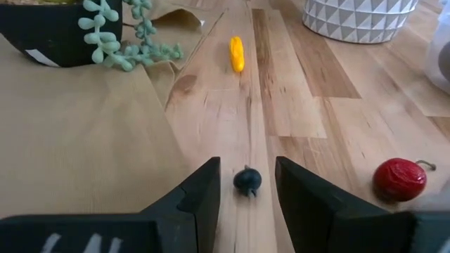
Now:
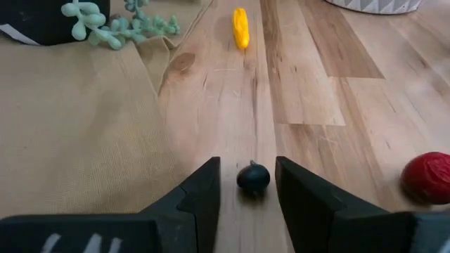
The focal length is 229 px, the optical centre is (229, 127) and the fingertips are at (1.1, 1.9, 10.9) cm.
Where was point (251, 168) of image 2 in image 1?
[246, 171]
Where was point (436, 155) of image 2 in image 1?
[397, 160]
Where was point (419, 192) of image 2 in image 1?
[384, 190]
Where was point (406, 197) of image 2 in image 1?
[376, 196]
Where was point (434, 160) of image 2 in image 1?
[396, 164]
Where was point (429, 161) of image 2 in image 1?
[392, 165]
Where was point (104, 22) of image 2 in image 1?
[118, 48]
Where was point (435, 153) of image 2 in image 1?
[396, 159]
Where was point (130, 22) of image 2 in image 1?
[140, 48]
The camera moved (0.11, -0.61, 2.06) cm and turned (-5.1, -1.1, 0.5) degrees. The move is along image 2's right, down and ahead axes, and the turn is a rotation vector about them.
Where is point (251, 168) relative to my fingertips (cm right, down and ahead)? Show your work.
Same point in image 1: (246, 171)
Lens distortion: small
Without the rotation = (246, 171) rotated by (5.1, 1.1, -0.5) degrees = (250, 150)
Disparity in y = 150 - 168 = -18 px
Pixels from centre = 150 - 127 = 23 px
Depth = (focal length * move down - pixels from centre * move ahead) / disparity = (229 * (-0.61) - 23 * 2.06) / (-18) = (-139.69 - 47.38) / (-18) = -187.07 / (-18) = 10.4 cm
Right of the camera = (x - centre x) * depth / focal length = (251 - 229) * 10.4 / 229 = 1.0 cm
Down from the camera = (y - centre y) * depth / focal length = (168 - 127) * 10.4 / 229 = 1.9 cm
Offset = (right, down, depth) - fingertips = (1.0, 1.9, 10.4) - (1.1, 1.9, 10.9) = (-0.1, 0.0, -0.5) cm
Between the fingers? yes
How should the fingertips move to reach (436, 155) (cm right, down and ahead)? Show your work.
Same point in image 1: (397, 160)
Lens distortion: small
Without the rotation = (397, 160) rotated by (5.1, 1.1, -0.5) degrees = (403, 138)
Disparity in x = 403 - 436 = -33 px
Pixels from centre = 403 - 229 = 174 px
Depth = (focal length * move right - pixels from centre * move ahead) / disparity = (229 * 0.11 - 174 * 2.06) / (-33) = (25.19 - 358.44) / (-33) = -333.25 / (-33) = 10.1 cm
Right of the camera ≈ 9.3 cm
Down from the camera ≈ 1.3 cm
Offset = (right, down, depth) - fingertips = (9.3, 1.3, 10.1) - (1.1, 1.9, 10.9) = (8.2, -0.6, -0.8) cm
Between the fingers? no
